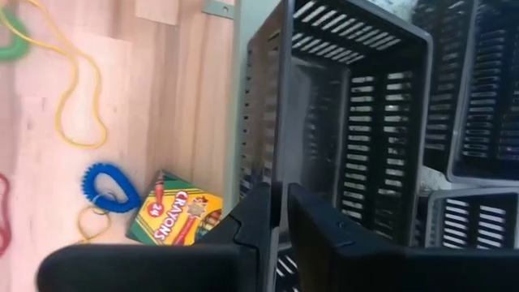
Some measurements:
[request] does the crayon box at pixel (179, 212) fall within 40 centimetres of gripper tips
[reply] Yes.
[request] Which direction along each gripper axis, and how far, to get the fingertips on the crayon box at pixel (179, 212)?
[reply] 9.2 centimetres left, 10.4 centimetres down, 13.8 centimetres forward.
